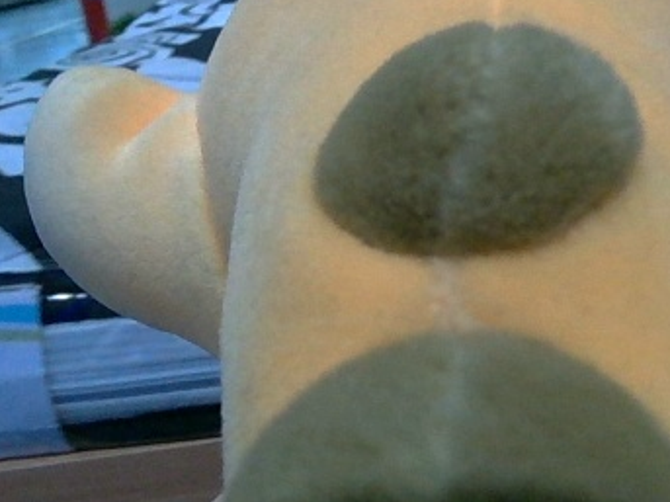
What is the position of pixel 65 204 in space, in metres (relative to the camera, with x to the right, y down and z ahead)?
(-0.047, -0.008, 0.142)

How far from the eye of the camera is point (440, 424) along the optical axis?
6.6 cm

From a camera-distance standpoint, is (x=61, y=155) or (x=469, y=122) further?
(x=61, y=155)

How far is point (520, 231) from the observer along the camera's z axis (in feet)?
0.239

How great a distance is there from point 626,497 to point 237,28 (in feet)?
0.288

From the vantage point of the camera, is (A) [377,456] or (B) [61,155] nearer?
(A) [377,456]

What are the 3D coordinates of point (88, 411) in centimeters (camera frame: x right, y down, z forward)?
(-11.3, 7.4, 37.2)

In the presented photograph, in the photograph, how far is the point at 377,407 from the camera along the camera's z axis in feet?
0.233

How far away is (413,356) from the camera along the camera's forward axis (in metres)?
0.072

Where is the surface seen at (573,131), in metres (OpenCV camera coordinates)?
(0.023, -0.011, 0.072)

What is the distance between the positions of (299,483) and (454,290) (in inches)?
0.89

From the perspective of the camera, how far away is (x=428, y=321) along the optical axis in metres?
0.073

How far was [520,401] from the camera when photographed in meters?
0.067

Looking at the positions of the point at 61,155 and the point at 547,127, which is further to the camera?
the point at 61,155

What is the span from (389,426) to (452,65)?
35 millimetres

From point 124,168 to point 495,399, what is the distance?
3.51 inches

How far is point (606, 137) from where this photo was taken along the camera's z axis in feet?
0.237

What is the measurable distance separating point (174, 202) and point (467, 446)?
7.5 cm

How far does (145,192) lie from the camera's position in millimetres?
130

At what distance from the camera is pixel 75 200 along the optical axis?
0.459 ft
